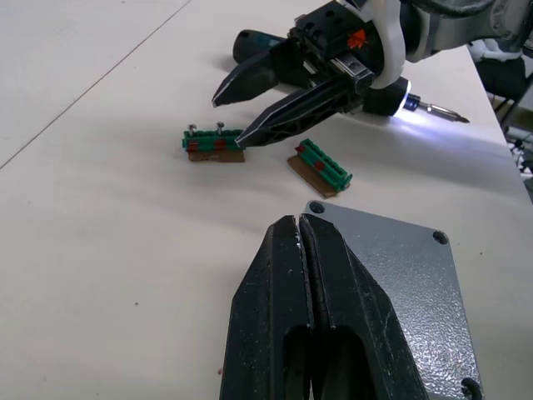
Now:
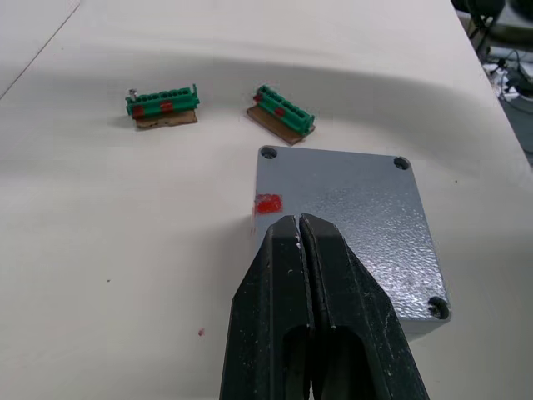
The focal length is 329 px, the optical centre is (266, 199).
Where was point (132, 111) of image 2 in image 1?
[187, 144]
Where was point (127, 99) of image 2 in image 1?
[185, 133]
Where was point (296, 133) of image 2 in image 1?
[332, 188]
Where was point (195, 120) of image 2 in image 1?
[242, 161]
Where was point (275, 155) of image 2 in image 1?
[322, 210]
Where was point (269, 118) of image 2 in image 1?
[309, 170]
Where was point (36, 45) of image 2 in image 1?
[109, 72]
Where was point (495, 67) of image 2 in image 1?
[512, 146]
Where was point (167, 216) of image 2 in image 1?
[210, 246]
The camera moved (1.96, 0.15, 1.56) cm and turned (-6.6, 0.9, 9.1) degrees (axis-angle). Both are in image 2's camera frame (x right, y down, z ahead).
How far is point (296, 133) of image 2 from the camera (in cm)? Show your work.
Match in image 1: (332, 188)
Lens distortion: small
With the camera's turn undone = (332, 188) rotated by (6.6, -0.9, -9.1) degrees = (322, 140)
Parallax in x = 322 − 296 = 26 px
Pixels from centre = 322 − 266 = 56 px
Depth = (focal length × move right − pixels from centre × move ahead) ÷ parallax = (329 × 1.96 − 56 × 1.56) ÷ 26 = (644.84 − 87.36) ÷ 26 = 557.48 ÷ 26 = 21.4 cm
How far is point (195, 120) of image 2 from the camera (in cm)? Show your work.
Match in image 1: (242, 161)
Lens distortion: small
With the camera's turn undone = (242, 161) rotated by (6.6, -0.9, -9.1) degrees = (227, 127)
Parallax in x = 227 − 195 = 32 px
Pixels from centre = 227 − 266 = -39 px
Depth = (focal length × move right − pixels from centre × move ahead) ÷ parallax = (329 × 1.96 − (-39) × 1.56) ÷ 32 = (644.84 − (-60.84)) ÷ 32 = 705.68 ÷ 32 = 22.1 cm
